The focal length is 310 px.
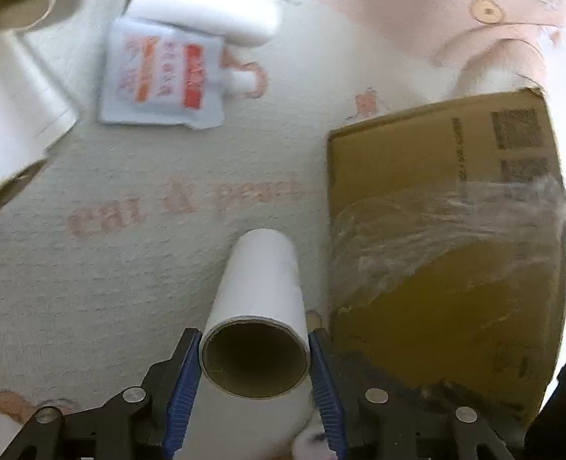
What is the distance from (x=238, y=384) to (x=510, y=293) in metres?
0.182

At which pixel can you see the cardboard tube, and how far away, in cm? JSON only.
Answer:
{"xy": [259, 310], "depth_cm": 10.3}

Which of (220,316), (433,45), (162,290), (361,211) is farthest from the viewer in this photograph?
(433,45)

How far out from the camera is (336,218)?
0.908 ft

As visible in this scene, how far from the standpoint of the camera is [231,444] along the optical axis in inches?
7.66

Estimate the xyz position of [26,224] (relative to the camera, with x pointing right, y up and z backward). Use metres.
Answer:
(-0.126, 0.006, -0.115)

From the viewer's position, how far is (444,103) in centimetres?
20.6

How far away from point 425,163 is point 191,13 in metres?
0.199

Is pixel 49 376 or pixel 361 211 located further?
pixel 361 211

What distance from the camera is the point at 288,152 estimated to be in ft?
0.806

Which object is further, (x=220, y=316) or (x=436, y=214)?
(x=436, y=214)

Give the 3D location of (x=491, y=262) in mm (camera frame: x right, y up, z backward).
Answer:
(143, -19, -176)

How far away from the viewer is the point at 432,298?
0.209 m

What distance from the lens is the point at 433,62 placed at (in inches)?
17.64

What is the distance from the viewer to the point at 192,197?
184 mm

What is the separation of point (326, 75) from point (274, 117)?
10.1 cm

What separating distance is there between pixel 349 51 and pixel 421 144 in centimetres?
18.3

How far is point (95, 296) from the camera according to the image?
0.140 m
